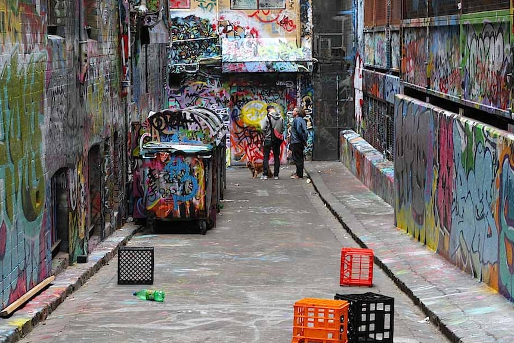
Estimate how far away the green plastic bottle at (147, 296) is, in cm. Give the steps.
Endpoints: (133, 293), (165, 297)
Actual size ~ 37.8 cm
Apparent size = sqrt((165 - 133)**2 + (297 - 293)**2) = 32 px
Focal length ~ 1030 px
Depth = focal length * actual size / apparent size = 1030 * 37.8 / 32 = 1216.7 cm
